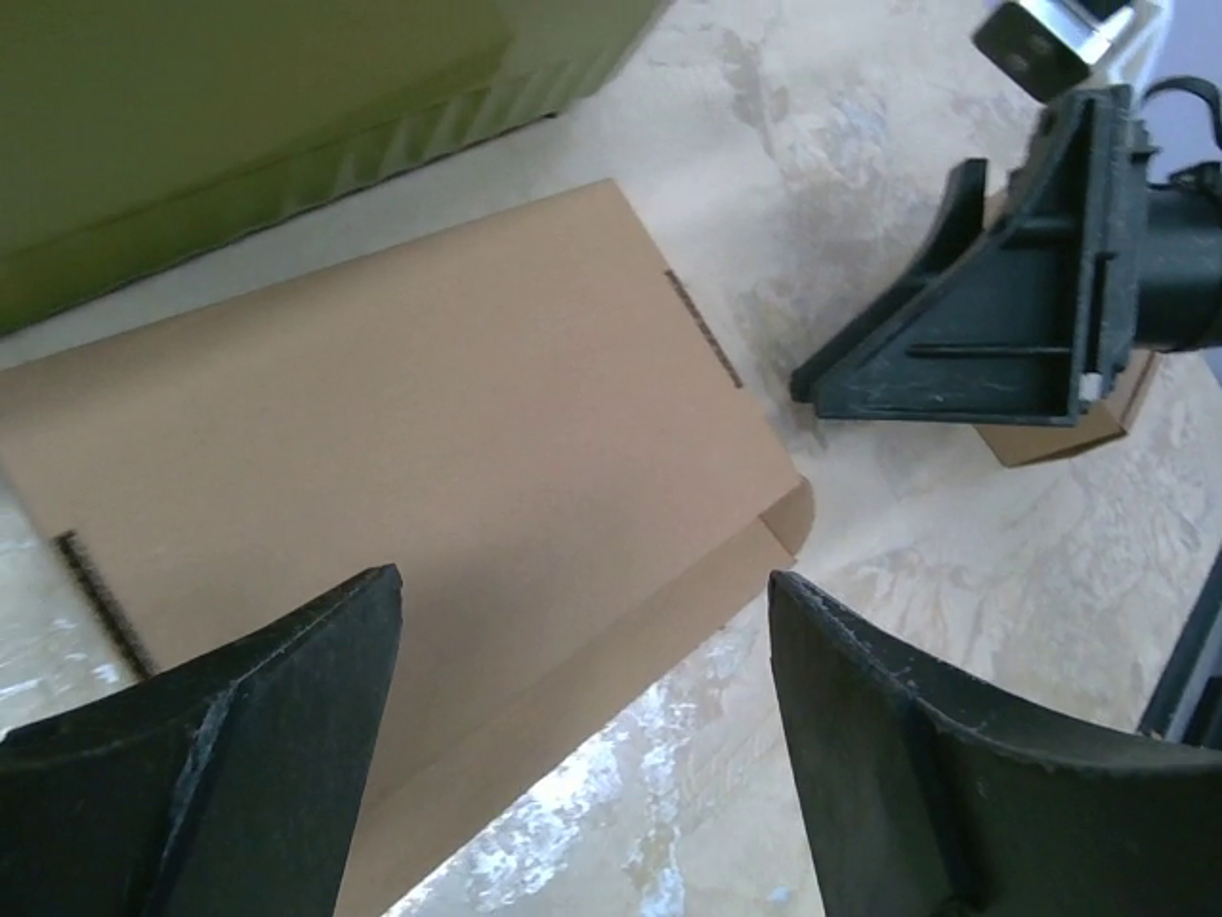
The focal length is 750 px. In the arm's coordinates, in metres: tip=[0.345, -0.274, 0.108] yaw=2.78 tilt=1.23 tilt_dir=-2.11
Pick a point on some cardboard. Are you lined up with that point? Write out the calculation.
Cardboard: at (493, 405)
Spot straight below the gripper: (486, 628)
Error right in the image ~ -0.003 m
Error up in the image ~ 0.064 m
Image right, in the arm's axes = (cos(yaw), sin(yaw)) = (cos(2.78), sin(2.78)) = (-0.935, 0.354)
Image up, in the arm's axes = (-sin(yaw), cos(yaw)) = (-0.354, -0.935)
Move = error right * image right + error up * image up = -0.003 * (-0.935, 0.354) + 0.064 * (-0.354, -0.935) = (-0.020, -0.061) m
Goal = tip + move = (0.345, -0.274) + (-0.020, -0.061) = (0.325, -0.335) m
Distance to move = sqrt((-0.020)**2 + (-0.061)**2) = 0.064 m
Lined up (within 0.02 m)? 0.064 >= 0.02, so no
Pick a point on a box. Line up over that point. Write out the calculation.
Box: at (1020, 447)
Spot straight below the gripper: (486, 628)
Error right in the image ~ 0.276 m
Error up in the image ~ 0.107 m
Image right, in the arm's axes = (cos(yaw), sin(yaw)) = (cos(2.78), sin(2.78)) = (-0.935, 0.354)
Image up, in the arm's axes = (-sin(yaw), cos(yaw)) = (-0.354, -0.935)
Move = error right * image right + error up * image up = 0.276 * (-0.935, 0.354) + 0.107 * (-0.354, -0.935) = (-0.296, -0.002) m
Goal = tip + move = (0.345, -0.274) + (-0.296, -0.002) = (0.049, -0.276) m
Distance to move = sqrt((-0.296)**2 + (-0.002)**2) = 0.296 m
Lined up before the move (within 0.02 m)? 0.296 >= 0.02, so no
